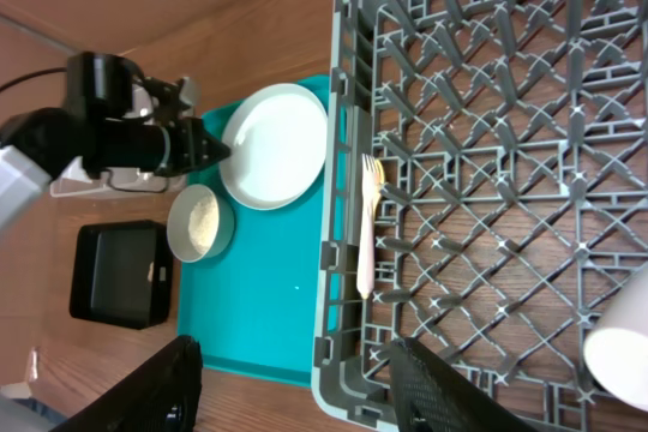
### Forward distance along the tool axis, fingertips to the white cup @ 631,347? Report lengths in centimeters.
~11 centimeters

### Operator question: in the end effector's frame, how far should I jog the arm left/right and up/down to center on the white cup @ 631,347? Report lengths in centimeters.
21 centimeters right, then 10 centimeters down

